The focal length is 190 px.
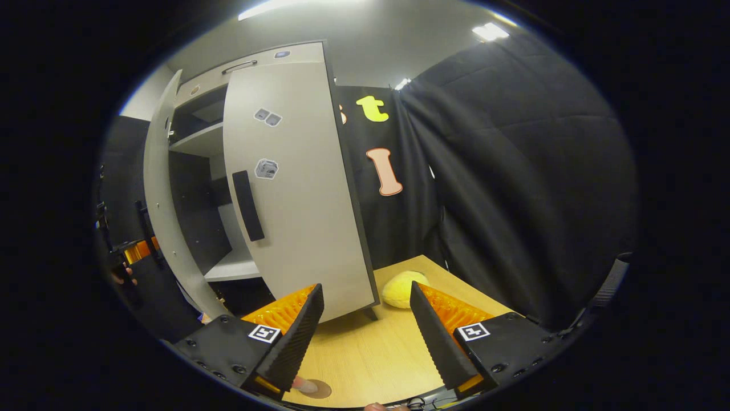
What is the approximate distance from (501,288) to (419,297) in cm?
97.2

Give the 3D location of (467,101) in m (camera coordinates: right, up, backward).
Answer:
(0.514, 0.618, -0.659)

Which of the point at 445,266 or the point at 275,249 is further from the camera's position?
the point at 445,266

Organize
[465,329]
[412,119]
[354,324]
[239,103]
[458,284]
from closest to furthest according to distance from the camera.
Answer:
[465,329] < [239,103] < [354,324] < [458,284] < [412,119]

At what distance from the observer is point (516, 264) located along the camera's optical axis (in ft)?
1.999

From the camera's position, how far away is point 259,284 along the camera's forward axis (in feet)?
2.112

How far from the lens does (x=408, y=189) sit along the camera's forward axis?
3.522ft

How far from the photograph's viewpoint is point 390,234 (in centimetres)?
99.4

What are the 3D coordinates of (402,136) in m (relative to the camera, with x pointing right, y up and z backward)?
(0.243, 0.540, -1.088)

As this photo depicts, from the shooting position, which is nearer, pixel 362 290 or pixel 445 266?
pixel 362 290

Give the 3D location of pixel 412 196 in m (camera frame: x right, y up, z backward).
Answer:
(0.281, 0.093, -1.079)

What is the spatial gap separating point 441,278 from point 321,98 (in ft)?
2.773

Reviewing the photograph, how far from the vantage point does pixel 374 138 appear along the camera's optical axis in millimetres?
998

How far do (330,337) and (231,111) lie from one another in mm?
764

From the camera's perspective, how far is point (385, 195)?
979 millimetres

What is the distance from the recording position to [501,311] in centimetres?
37.3

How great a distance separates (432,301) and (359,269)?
345mm

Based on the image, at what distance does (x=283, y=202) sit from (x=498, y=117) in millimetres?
902

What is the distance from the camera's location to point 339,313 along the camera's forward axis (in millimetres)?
410

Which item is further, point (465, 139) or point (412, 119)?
point (412, 119)

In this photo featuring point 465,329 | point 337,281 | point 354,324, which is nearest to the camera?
point 465,329

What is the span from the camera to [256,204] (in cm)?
28.9

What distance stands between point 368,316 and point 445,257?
0.733 metres
